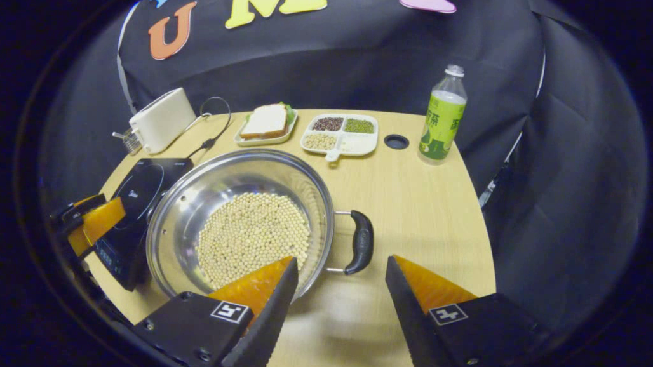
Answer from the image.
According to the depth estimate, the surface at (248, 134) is 438 millimetres from the camera.
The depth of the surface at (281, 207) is 295 millimetres.
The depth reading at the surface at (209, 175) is 291 millimetres.
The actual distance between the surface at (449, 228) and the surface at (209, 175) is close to 388 millimetres.
